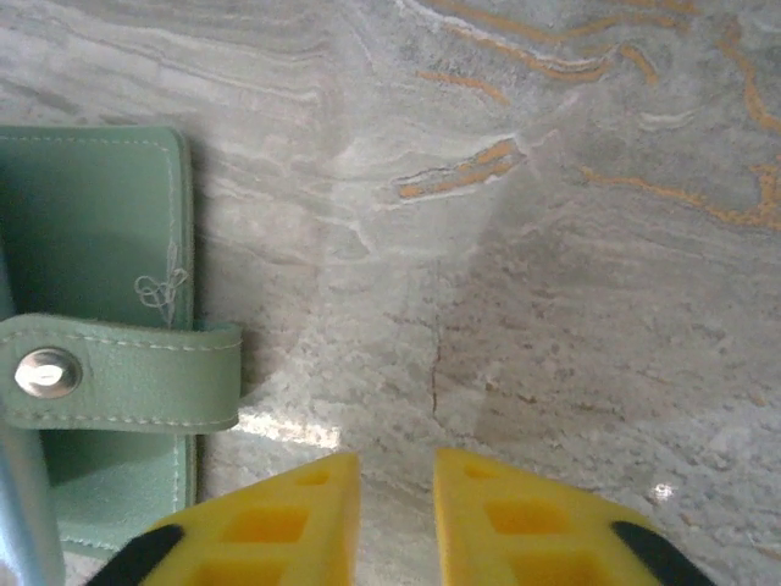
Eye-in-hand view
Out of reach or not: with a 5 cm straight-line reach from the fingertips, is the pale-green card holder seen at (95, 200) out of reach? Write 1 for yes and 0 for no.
1
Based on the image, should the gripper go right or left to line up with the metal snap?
left
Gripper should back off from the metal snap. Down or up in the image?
down
